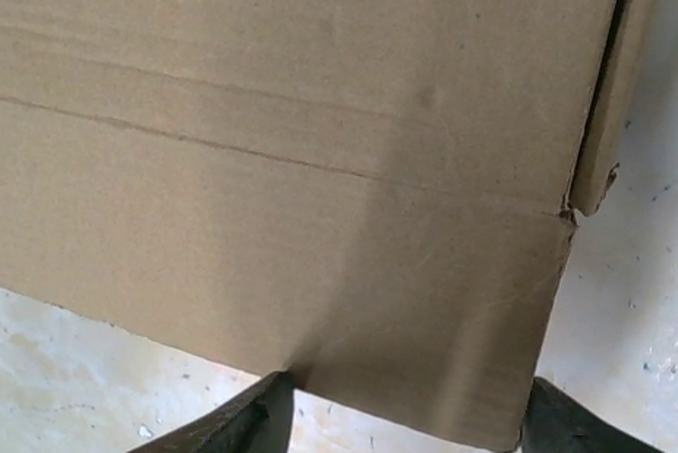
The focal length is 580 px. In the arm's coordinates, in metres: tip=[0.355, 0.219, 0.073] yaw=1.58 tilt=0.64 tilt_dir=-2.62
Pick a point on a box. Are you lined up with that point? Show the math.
Box: pixel (317, 167)
Where the gripper would land if lowered straight down: (398, 390)
Error right in the picture ≈ -0.014 m
Error up in the picture ≈ 0.056 m
Picture right, in the arm's axes = (cos(yaw), sin(yaw)) = (cos(1.58), sin(1.58)) = (-0.009, 1.000)
Picture up, in the arm's axes = (-sin(yaw), cos(yaw)) = (-1.000, -0.009)
Move = error right × picture right + error up × picture up = -0.014 × (-0.009, 1.000) + 0.056 × (-1.000, -0.009) = (-0.056, -0.015) m
Goal = tip + move = (0.355, 0.219) + (-0.056, -0.015) = (0.299, 0.204) m
Length of the move = √((-0.056)² + (-0.015)²) = 0.058 m
Lined up (within 0.02 m)? 0.058 ≥ 0.02, so no
